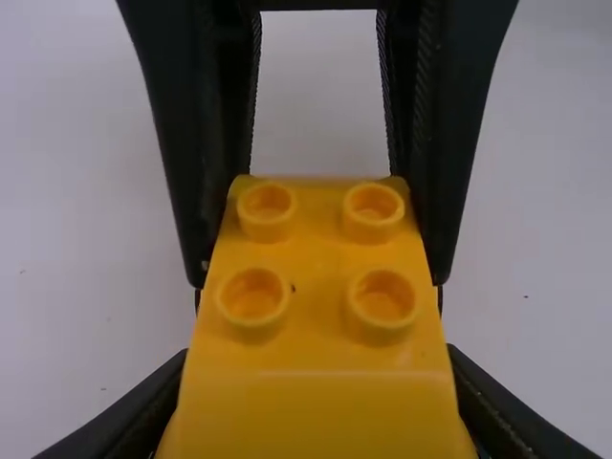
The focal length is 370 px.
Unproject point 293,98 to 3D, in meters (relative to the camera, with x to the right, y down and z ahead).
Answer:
(-0.011, -0.069, 0.190)

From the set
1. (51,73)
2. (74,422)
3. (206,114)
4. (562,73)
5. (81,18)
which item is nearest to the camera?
(206,114)

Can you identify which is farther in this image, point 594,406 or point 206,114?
point 594,406

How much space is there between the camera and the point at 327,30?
0.796ft

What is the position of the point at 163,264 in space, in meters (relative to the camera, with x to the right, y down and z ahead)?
(-0.050, 0.010, 0.124)

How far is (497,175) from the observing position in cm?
15.9

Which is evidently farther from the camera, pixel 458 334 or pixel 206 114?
pixel 458 334

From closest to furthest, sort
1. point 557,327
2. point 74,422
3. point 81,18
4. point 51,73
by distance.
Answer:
point 74,422, point 557,327, point 51,73, point 81,18

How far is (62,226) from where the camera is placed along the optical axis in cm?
13.2

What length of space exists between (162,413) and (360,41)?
23.5 centimetres

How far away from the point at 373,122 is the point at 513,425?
14.7cm

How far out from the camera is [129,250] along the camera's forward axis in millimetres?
127

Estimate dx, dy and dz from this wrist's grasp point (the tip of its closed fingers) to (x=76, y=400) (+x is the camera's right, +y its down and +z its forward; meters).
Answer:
(-0.063, 0.009, 0.001)

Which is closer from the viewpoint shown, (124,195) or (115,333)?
(115,333)

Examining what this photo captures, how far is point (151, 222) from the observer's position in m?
0.135

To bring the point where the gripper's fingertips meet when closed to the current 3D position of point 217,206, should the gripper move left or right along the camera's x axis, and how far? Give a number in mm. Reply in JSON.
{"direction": "left", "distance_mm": 17}

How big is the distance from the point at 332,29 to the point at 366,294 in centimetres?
23.6

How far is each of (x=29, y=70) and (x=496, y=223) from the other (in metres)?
0.243

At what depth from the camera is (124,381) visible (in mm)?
100

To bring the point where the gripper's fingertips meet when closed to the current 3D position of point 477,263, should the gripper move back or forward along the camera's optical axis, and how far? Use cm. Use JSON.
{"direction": "forward", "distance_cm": 3.4}

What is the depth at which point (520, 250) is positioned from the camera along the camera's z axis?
0.133 m

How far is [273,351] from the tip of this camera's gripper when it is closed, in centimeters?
4.8

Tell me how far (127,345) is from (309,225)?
7.4 cm

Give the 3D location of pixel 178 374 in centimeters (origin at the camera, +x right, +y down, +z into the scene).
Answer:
(-2.7, 2.8, 7.3)

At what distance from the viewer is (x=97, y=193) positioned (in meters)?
0.143

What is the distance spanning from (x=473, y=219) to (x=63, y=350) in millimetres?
142

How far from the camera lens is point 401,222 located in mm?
65
